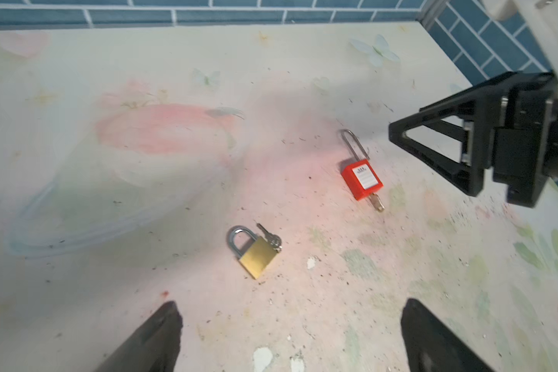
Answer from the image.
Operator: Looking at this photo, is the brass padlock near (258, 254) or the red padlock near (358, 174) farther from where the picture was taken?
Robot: the red padlock
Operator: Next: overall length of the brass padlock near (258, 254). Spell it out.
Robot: fifty-five millimetres
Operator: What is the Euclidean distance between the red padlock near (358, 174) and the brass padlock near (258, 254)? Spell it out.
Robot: one hundred sixty-eight millimetres
